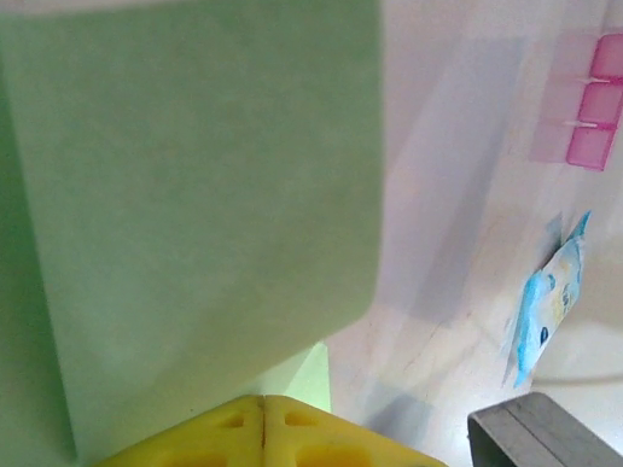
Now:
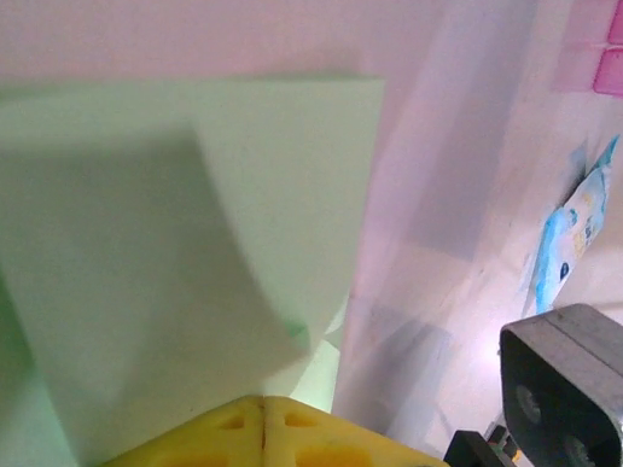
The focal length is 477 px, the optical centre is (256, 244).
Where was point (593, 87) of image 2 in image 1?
[566, 159]
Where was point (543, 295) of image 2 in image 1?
[525, 358]
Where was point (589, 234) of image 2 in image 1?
[567, 302]
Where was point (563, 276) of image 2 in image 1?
[543, 341]
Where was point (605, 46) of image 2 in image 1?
[576, 124]
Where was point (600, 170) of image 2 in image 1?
[575, 241]
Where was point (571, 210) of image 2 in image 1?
[549, 275]
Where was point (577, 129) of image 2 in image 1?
[554, 197]
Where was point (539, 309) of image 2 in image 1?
[520, 372]
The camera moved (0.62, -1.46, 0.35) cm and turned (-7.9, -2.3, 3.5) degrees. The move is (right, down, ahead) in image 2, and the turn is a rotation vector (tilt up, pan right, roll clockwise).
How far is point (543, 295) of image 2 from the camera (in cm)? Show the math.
Match in image 1: (525, 358)
Lens distortion: small
Without the rotation = (525, 358) rotated by (7.9, 2.3, -3.5) degrees = (549, 275)
Parallax in y = 275 − 295 = -20 px
Pixels from centre = 275 − 244 = 31 px
Depth = (focal length × move down − pixels from centre × move ahead) / parallax = (477 × (-1.46) − 31 × 0.35) / (-20) = (-696.42 − 10.85) / (-20) = -707.27 / (-20) = 35.4 cm
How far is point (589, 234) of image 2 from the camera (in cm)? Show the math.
Match in image 1: (567, 302)
Lens distortion: small
Without the rotation = (567, 302) rotated by (7.9, 2.3, -3.5) degrees = (595, 217)
Parallax in y = 217 − 234 = -17 px
Pixels from centre = 217 − 244 = -27 px
Depth = (focal length × move down − pixels from centre × move ahead) / parallax = (477 × (-1.46) − (-27) × 0.35) / (-17) = (-696.42 − (-9.45)) / (-17) = -686.97 / (-17) = 40.4 cm
